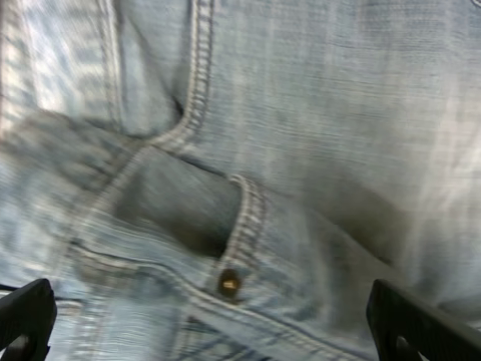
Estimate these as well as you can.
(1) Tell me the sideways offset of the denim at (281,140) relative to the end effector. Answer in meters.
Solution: Right by 0.041 m
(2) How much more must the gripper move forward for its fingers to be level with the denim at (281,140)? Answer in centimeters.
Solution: 11.7 cm
